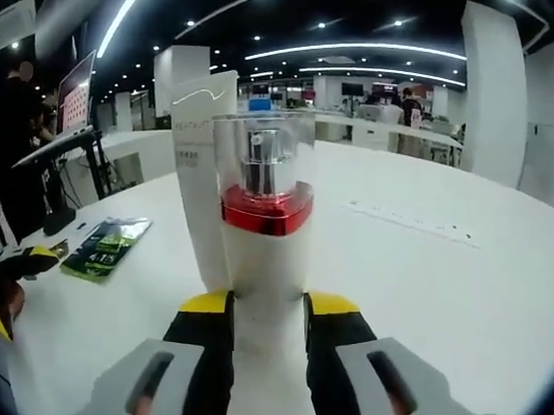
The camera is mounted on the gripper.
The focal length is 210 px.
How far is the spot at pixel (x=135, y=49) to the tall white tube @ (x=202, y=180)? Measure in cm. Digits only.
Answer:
535.3
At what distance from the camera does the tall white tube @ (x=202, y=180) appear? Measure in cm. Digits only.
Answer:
11.6
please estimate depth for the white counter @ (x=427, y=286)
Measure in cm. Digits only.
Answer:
19.0
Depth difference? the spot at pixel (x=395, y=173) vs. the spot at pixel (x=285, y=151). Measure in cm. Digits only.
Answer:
47.2
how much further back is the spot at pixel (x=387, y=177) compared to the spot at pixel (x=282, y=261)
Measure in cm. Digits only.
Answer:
43.1
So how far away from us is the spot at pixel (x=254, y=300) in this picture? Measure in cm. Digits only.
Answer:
10.1
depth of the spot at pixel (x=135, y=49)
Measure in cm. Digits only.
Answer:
292.3
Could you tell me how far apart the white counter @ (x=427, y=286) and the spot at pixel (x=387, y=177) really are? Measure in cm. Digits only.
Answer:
39.2
